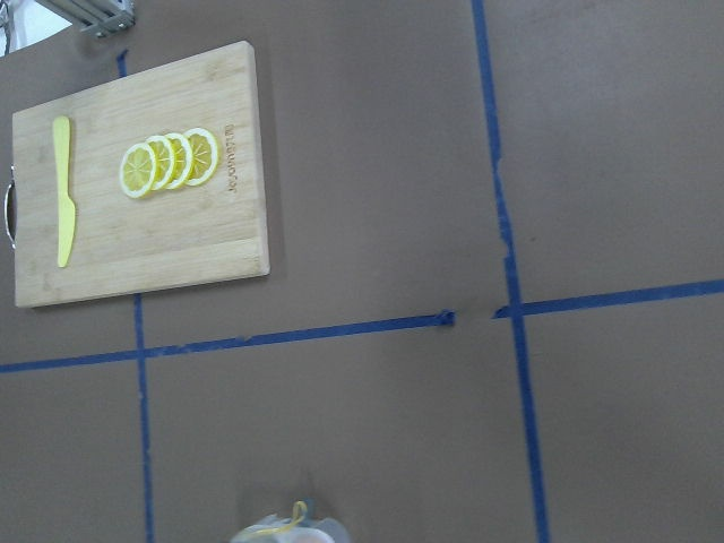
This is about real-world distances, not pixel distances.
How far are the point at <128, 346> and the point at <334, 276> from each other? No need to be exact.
roughly 0.25 meters
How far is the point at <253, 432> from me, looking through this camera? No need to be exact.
roughly 0.52 meters
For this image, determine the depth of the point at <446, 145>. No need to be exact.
roughly 0.47 meters
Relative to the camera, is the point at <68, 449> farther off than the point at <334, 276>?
yep
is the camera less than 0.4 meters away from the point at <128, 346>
nope
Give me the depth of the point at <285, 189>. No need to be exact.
roughly 0.52 meters
